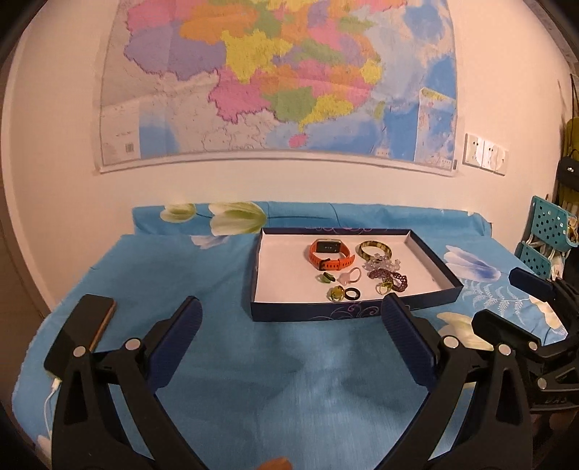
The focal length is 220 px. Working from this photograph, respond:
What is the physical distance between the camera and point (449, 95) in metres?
0.374

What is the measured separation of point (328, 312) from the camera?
0.241 m

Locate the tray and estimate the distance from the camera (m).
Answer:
(347, 311), 0.242 m

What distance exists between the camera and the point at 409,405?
14.1 cm

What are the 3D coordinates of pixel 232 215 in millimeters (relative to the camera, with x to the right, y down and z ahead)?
(-124, -38, 460)

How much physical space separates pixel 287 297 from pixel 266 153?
0.293 metres

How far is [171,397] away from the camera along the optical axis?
0.142 m

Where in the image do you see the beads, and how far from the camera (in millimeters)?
[389,277], 311 millimeters

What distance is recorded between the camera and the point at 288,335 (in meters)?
0.228

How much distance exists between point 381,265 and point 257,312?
0.206 metres

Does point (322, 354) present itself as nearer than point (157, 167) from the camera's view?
Yes

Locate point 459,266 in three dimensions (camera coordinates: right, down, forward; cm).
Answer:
(32.9, 6.4, 34.1)

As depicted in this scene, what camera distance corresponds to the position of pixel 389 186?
0.478 metres

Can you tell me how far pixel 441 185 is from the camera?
483mm

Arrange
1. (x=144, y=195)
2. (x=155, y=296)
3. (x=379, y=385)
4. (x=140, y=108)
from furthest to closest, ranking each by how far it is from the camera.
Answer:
(x=144, y=195) → (x=140, y=108) → (x=155, y=296) → (x=379, y=385)

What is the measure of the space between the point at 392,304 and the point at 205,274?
11.04 inches

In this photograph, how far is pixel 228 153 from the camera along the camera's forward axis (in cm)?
42.6

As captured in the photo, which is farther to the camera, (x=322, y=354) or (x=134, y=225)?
(x=134, y=225)

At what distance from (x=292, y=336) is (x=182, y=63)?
53.2 centimetres

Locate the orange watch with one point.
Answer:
(330, 255)
